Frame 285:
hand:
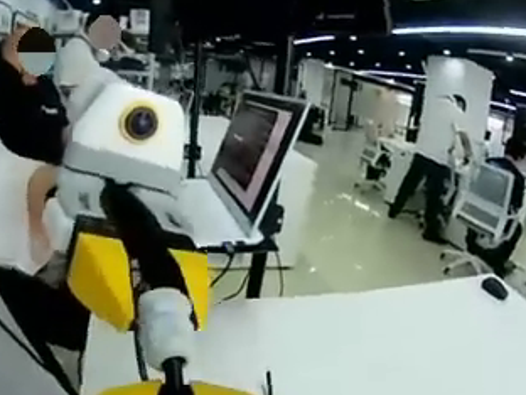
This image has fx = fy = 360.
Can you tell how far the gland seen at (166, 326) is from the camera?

The distance from the camera to the gland seen at (166, 326) is 0.12 meters.

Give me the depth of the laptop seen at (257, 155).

By my estimate, the laptop seen at (257, 155) is 0.67 meters from the camera.

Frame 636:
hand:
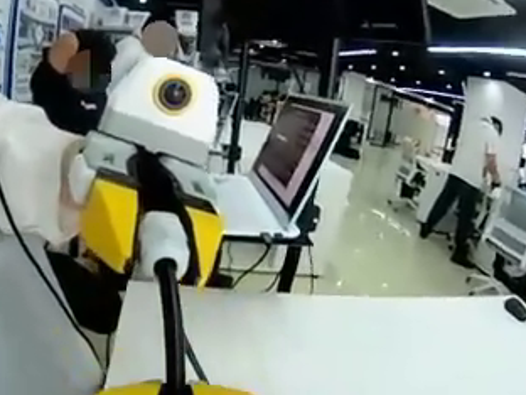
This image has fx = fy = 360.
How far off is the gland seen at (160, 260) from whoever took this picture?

Relative to the camera, the gland seen at (160, 260) sits at a depth of 0.12 meters.

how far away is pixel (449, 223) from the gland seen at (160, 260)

The gland seen at (160, 260) and pixel (449, 223) sit about 4.25 meters from each other.

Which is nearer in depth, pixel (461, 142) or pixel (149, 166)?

Between pixel (461, 142) and pixel (149, 166), the lens is nearest to pixel (149, 166).

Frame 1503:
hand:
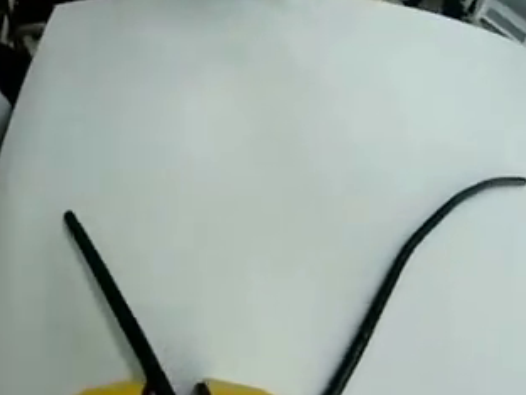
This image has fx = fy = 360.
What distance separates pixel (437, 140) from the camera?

The distance between the lens and pixel (437, 140) is 0.25 meters.

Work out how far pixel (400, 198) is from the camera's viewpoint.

The distance from the camera to pixel (400, 198) comes out to 0.20 meters.

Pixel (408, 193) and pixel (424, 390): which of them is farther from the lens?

In terms of distance to the camera, between pixel (408, 193) and pixel (424, 390) the larger belongs to pixel (408, 193).

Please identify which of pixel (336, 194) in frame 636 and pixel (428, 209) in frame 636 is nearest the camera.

Comparing pixel (336, 194) in frame 636 and pixel (428, 209) in frame 636, the smaller distance from the camera belongs to pixel (336, 194) in frame 636.

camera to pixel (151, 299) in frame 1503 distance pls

The camera sees pixel (151, 299) in frame 1503 at a depth of 0.14 meters.

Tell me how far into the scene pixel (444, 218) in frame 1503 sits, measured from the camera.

Pixel (444, 218) in frame 1503 lies at roughly 0.20 meters from the camera.

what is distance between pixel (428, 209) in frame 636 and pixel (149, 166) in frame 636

From pixel (428, 209) in frame 636 to pixel (149, 166) in frame 636 it is 4.11 meters.

